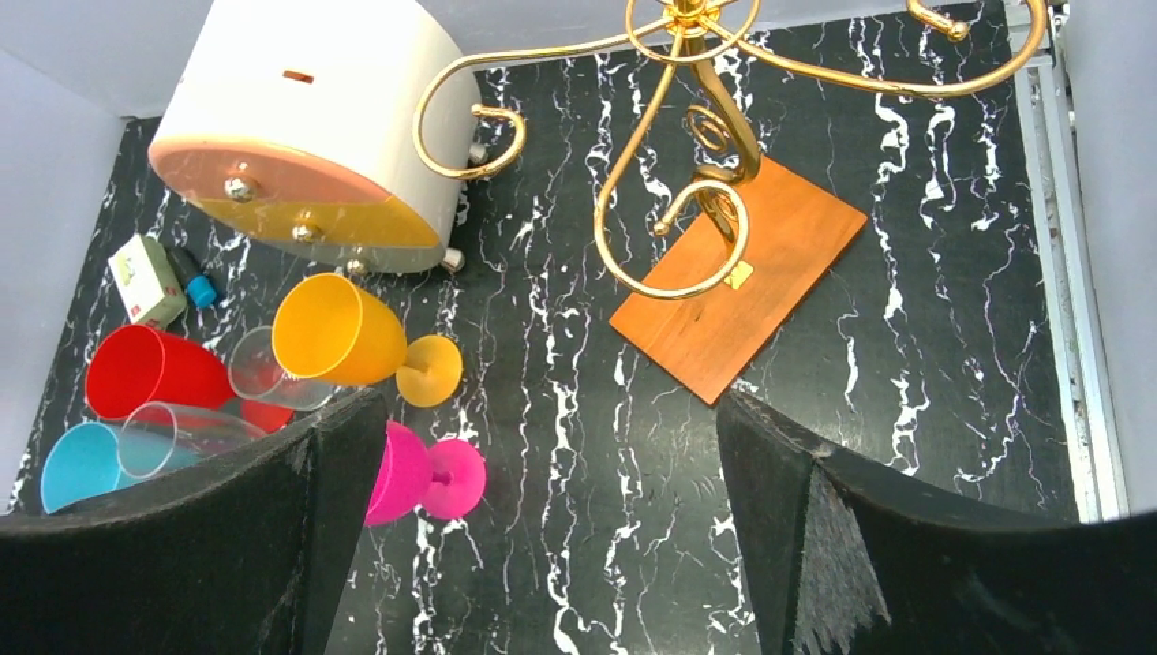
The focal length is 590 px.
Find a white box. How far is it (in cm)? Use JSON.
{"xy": [154, 300], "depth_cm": 68.9}
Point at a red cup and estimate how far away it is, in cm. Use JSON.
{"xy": [138, 367], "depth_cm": 53.3}
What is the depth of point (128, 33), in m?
0.705
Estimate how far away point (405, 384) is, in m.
0.603
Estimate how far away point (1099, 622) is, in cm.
4.6
